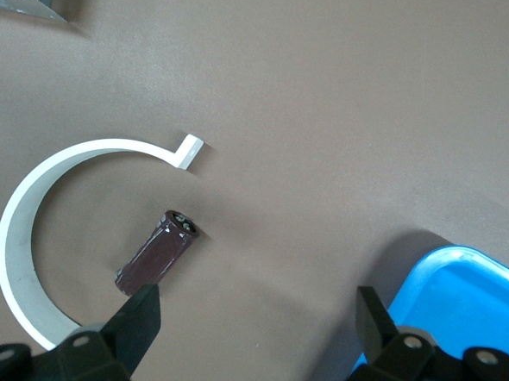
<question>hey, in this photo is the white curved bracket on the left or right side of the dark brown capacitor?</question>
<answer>Left</answer>
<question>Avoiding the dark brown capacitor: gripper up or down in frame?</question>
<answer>Down</answer>
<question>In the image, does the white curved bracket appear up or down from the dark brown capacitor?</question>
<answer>Down</answer>
